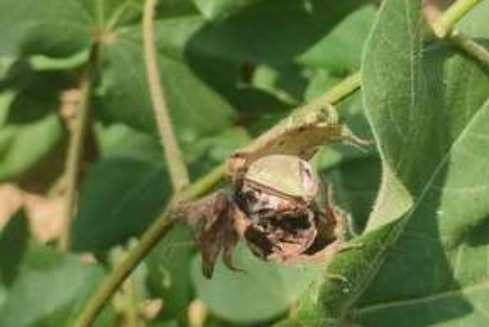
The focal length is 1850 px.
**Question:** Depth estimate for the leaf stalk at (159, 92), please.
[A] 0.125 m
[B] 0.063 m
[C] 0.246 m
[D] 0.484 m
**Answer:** [D] 0.484 m

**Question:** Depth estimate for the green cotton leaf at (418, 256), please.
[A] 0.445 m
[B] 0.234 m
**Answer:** [A] 0.445 m

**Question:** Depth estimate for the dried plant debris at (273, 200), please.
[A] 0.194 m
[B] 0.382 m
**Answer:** [B] 0.382 m

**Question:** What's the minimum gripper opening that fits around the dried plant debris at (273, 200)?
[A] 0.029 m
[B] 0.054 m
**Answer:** [A] 0.029 m

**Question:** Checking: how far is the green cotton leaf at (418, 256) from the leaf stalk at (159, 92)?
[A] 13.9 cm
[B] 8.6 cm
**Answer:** [B] 8.6 cm

